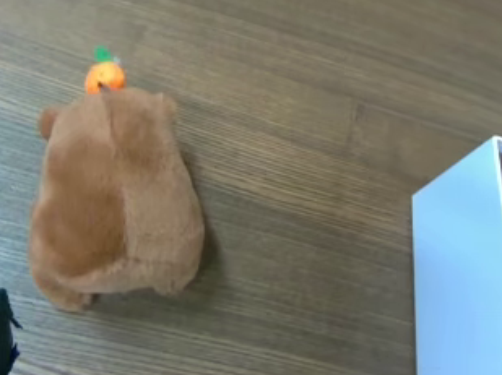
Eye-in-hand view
For the brown plush toy, the width is 0.07 m.
